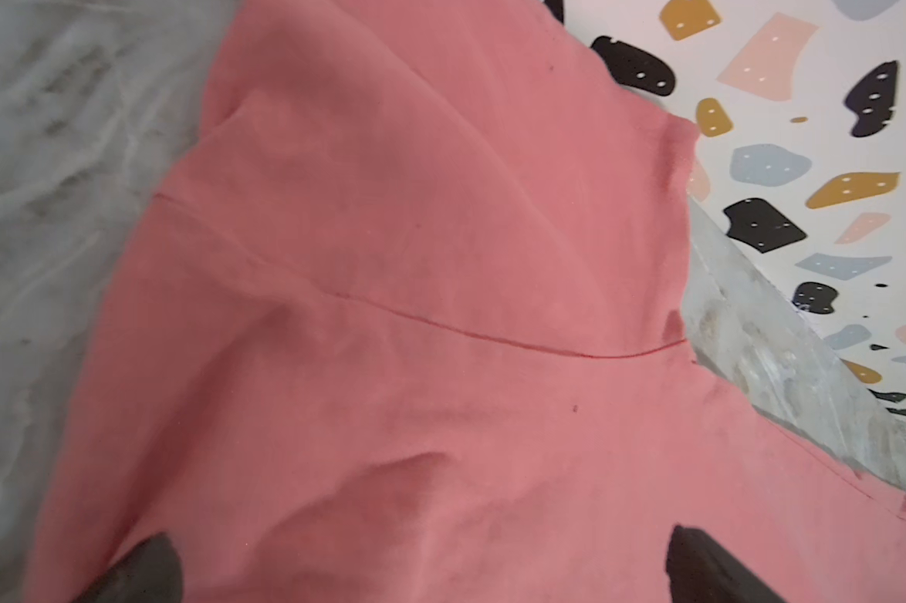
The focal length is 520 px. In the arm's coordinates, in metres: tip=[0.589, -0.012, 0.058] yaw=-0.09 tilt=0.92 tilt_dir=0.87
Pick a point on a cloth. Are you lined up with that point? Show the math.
Cloth: pixel (400, 399)
Going straight down, the gripper lands at: (330, 537)
Gap right in the picture ≈ 0.019 m
Gap up in the picture ≈ 0.029 m
Picture right, in the arm's axes = (cos(yaw), sin(yaw)) = (cos(-0.09), sin(-0.09)) = (0.996, -0.090)
Picture up, in the arm's axes = (-sin(yaw), cos(yaw)) = (0.090, 0.996)
Move = gap right × picture right + gap up × picture up = 0.019 × (0.996, -0.090) + 0.029 × (0.090, 0.996) = (0.022, 0.027) m
Target = tip + move = (0.589, -0.012) + (0.022, 0.027) = (0.611, 0.015) m
Length of the move = √(0.022² + 0.027²) = 0.035 m
Lined up (within 0.02 m)? 0.035 ≥ 0.02, so no
